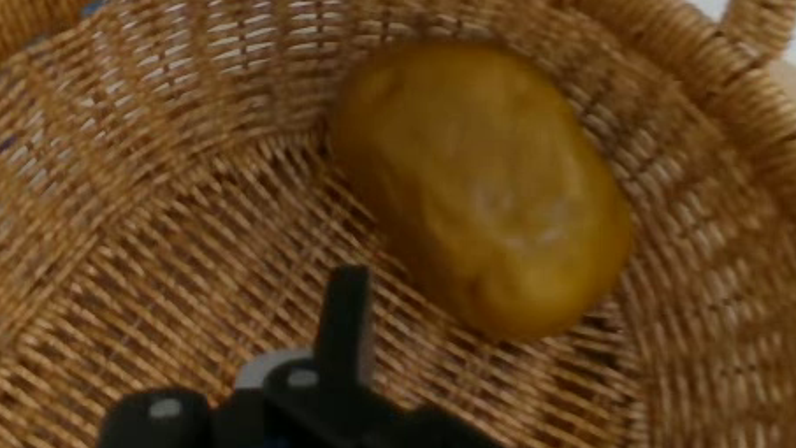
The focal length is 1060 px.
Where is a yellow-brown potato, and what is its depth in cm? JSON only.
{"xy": [484, 185], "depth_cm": 26.9}
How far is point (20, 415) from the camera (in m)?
0.290
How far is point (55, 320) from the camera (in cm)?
30.0
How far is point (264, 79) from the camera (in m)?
0.325
